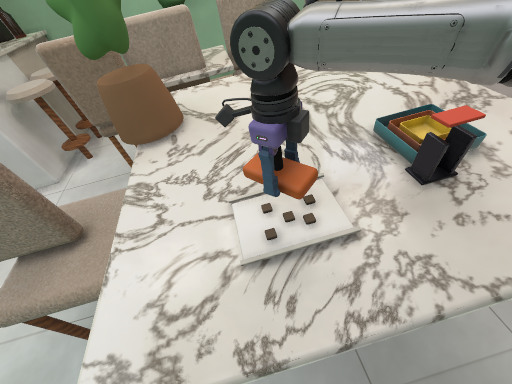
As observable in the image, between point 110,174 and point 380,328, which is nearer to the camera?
point 380,328

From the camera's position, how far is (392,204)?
0.492 meters

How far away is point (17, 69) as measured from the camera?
6.394 ft

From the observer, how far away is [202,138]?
2.619 ft

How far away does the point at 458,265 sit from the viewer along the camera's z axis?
1.275 ft

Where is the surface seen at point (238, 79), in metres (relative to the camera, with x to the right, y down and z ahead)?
(-0.088, -0.564, 1.118)

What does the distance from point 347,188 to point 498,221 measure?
0.277 metres

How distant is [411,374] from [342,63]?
44.91 inches

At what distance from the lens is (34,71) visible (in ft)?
7.027

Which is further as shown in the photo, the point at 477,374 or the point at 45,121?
the point at 45,121

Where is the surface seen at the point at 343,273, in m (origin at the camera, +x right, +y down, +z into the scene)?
(0.161, 0.150, 0.410)

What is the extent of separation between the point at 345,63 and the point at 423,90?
31.00 inches

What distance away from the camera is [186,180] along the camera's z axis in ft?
2.153

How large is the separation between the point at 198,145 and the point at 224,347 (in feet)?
1.971

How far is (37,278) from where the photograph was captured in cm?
78.8

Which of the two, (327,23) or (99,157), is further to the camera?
(99,157)

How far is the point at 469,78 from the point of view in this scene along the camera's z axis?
0.632 feet

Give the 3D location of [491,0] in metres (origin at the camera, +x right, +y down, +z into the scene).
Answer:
(0.169, -0.138, 0.160)

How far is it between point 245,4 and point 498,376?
2.335 m

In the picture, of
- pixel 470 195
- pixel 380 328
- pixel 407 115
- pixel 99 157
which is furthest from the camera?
pixel 99 157

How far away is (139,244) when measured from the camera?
20.73 inches

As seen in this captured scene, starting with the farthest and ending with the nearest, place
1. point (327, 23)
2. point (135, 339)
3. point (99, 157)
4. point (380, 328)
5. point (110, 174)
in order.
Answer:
point (99, 157) > point (110, 174) > point (135, 339) > point (380, 328) > point (327, 23)

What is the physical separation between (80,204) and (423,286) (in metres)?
1.270
